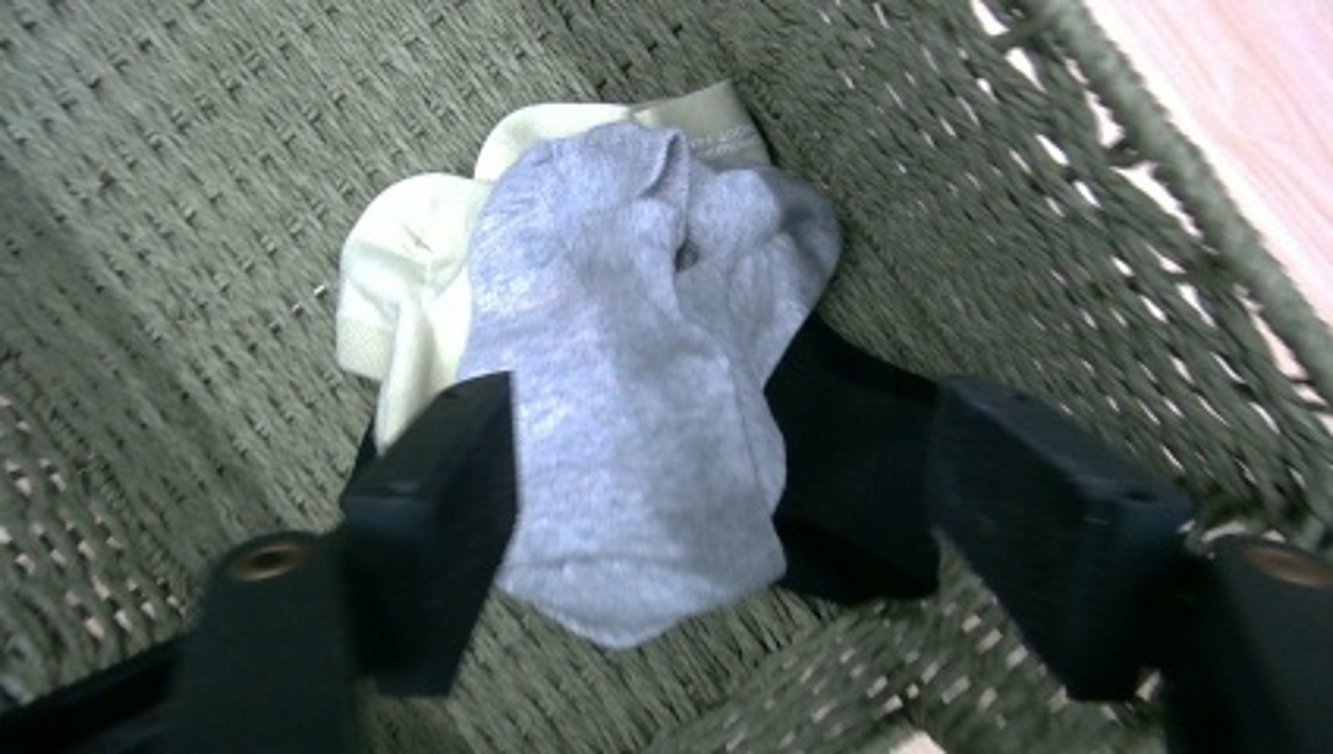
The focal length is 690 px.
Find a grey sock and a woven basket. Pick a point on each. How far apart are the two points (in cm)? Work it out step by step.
Grey sock: pixel (646, 545), depth ≈ 16.5 cm
Woven basket: pixel (215, 120), depth ≈ 22.4 cm
Gap across the image ≈ 19.1 cm
Depth gap = 22.4 − 16.5 = 5.9 cm
Distance = √(gap across the image² + depth gap²) = √(19.1² + 5.9²) = 20.0 cm
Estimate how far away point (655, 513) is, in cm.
16.6
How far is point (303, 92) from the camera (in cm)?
22.4
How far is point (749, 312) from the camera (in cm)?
18.4
